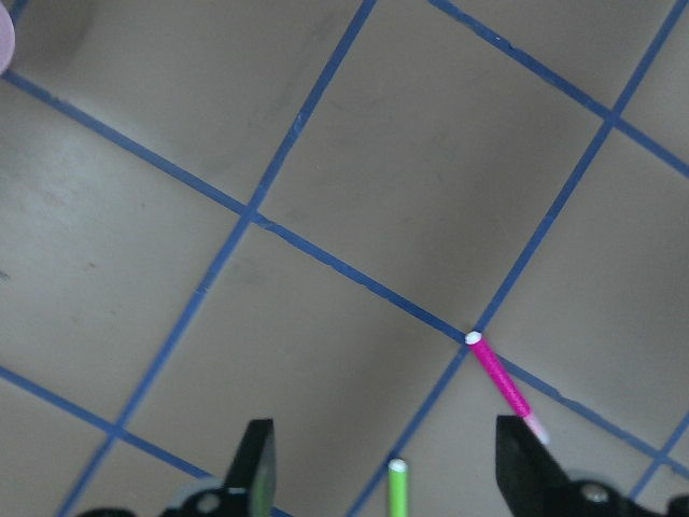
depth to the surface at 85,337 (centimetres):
44.9
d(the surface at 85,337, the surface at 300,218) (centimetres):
22.1
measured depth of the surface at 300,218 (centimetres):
44.4
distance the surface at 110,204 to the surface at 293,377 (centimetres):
22.3
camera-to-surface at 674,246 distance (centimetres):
46.7
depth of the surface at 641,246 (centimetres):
46.5
